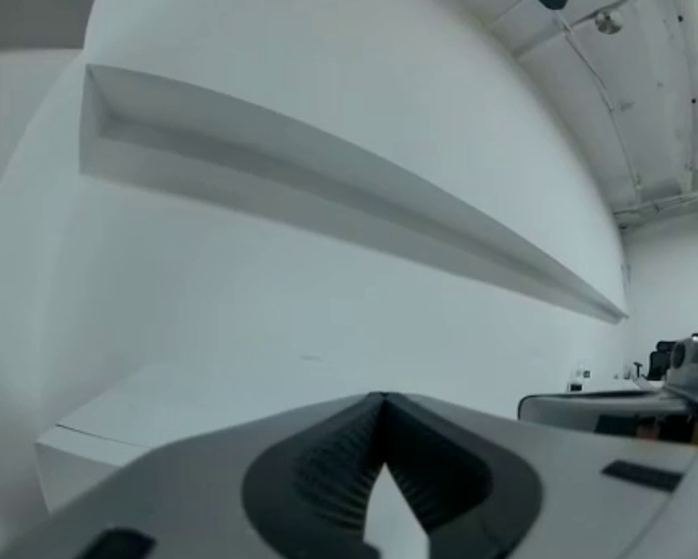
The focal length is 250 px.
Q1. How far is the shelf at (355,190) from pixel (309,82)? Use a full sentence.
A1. The distance of the shelf at (355,190) from pixel (309,82) is about 11.7 inches.

